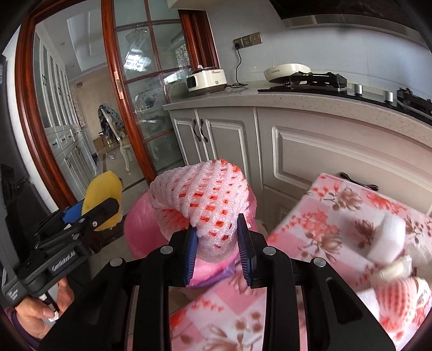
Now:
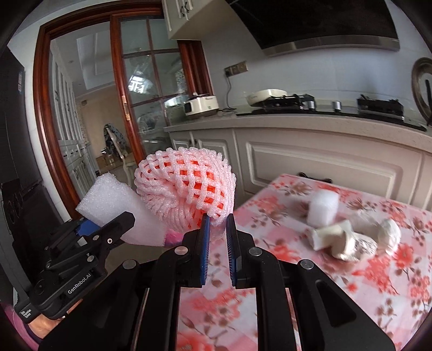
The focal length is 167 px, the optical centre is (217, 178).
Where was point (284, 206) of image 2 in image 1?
[336, 227]
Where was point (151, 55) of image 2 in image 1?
[148, 28]
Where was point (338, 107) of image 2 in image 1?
[390, 99]
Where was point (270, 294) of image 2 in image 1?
on the gripper
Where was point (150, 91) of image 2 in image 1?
[148, 68]
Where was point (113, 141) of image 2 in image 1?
[108, 122]
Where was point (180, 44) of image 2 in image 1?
[181, 14]
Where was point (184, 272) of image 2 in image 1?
on the gripper
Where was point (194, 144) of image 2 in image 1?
[200, 125]
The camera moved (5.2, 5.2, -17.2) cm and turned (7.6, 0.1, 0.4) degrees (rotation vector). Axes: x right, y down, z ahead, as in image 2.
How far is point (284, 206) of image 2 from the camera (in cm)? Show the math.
Same point in image 1: (336, 227)
Lens distortion: too large to triangulate
Estimated depth ≈ 40.6 cm
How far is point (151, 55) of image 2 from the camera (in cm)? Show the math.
Same point in image 1: (148, 28)
Lens distortion: too large to triangulate
Estimated depth ≈ 115.2 cm
